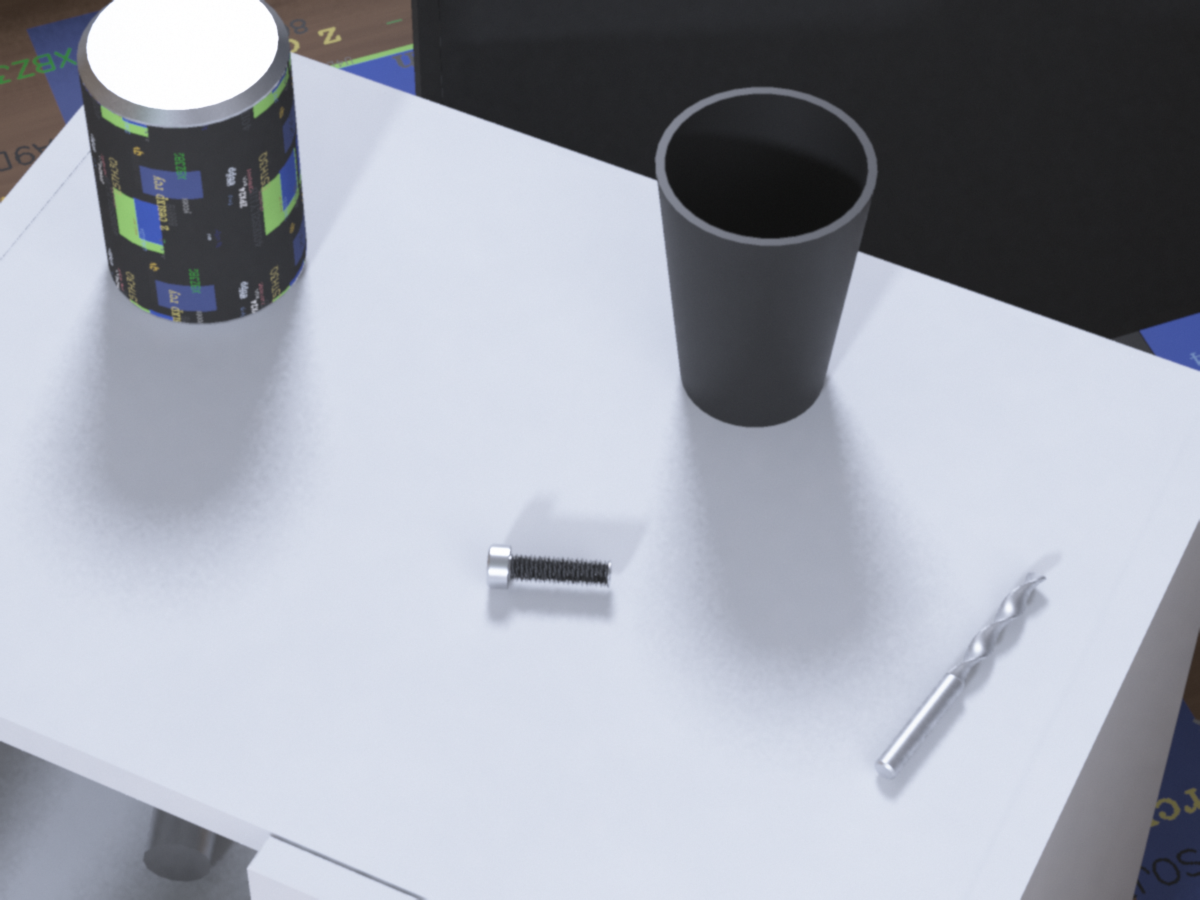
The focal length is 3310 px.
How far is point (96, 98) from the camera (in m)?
1.14
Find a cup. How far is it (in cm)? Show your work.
Position in the image: (756, 288)
Edge pixels: (703, 411), (786, 89)
Size in the image = sqrt((786 - 703)**2 + (411 - 89)**2) = 333 px
Actual size ~ 12.2 cm
Distance from the camera = focal length * actual size / size in the image = 3310 * 12.2 / 333 = 121.3 cm
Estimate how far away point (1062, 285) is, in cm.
161.5
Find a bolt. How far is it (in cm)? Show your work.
Position in the image: (541, 569)
Edge pixels: (487, 565), (610, 574)
Size in the image = sqrt((610 - 487)**2 + (574 - 565)**2) = 123 px
Actual size ~ 4.2 cm
Distance from the camera = focal length * actual size / size in the image = 3310 * 4.2 / 123 = 113.0 cm
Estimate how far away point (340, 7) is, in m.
1.95
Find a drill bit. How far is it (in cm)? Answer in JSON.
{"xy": [952, 683], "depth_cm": 110.3}
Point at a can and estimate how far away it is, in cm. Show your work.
Position in the image: (195, 155)
Edge pixels: (93, 168), (298, 150)
Size in the image = sqrt((298 - 93)**2 + (168 - 150)**2) = 206 px
Actual size ~ 7.3 cm
Distance from the camera = focal length * actual size / size in the image = 3310 * 7.3 / 206 = 117.3 cm
